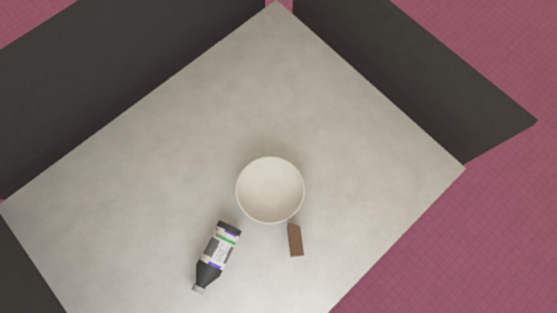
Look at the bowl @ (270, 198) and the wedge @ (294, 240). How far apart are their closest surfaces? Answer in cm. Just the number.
1.1

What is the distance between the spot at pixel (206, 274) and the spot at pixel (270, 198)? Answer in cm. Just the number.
23.5

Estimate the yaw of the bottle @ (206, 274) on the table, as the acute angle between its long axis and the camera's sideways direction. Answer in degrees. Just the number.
65

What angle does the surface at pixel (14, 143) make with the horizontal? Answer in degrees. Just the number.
90

